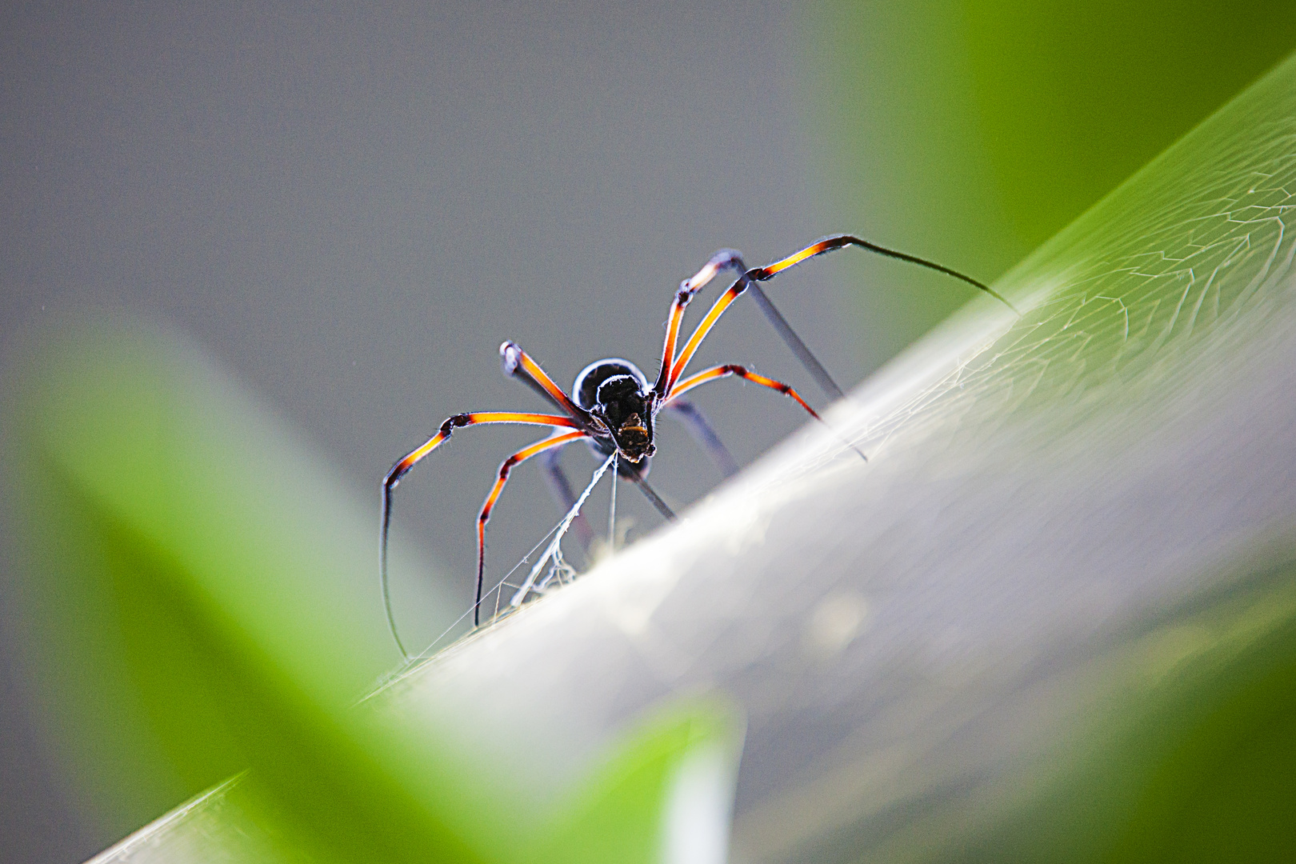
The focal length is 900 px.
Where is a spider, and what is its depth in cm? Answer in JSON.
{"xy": [633, 401], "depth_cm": 11.9}
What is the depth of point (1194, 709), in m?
0.04
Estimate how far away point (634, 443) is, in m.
0.12
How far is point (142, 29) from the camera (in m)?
0.15
